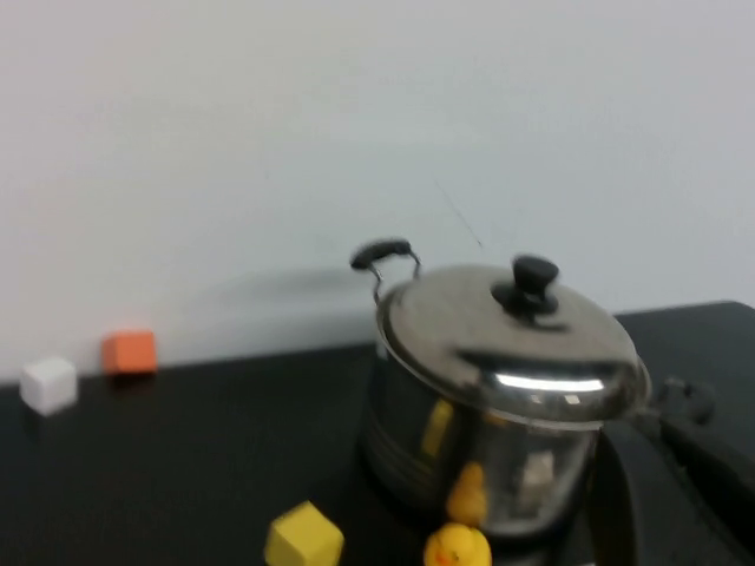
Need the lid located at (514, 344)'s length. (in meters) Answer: About 0.206 m
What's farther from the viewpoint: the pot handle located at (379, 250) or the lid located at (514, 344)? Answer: The pot handle
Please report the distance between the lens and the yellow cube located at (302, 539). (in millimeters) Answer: About 472 mm
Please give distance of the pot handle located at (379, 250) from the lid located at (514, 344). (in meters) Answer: About 0.216 m
